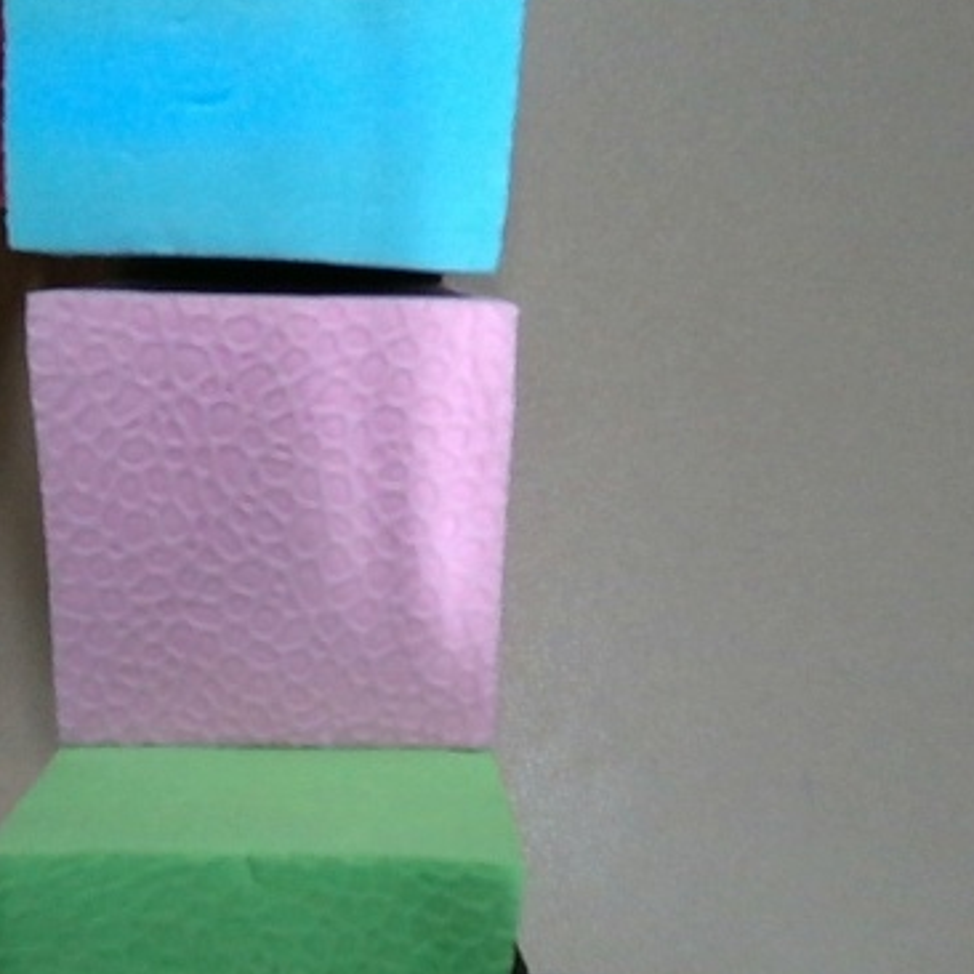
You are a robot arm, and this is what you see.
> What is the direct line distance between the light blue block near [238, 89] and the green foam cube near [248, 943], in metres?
0.097 metres
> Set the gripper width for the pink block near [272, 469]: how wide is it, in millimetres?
58 millimetres
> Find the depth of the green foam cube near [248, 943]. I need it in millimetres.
111 millimetres
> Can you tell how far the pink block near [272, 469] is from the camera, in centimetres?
12.9 centimetres
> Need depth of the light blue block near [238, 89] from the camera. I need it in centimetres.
12.0 centimetres
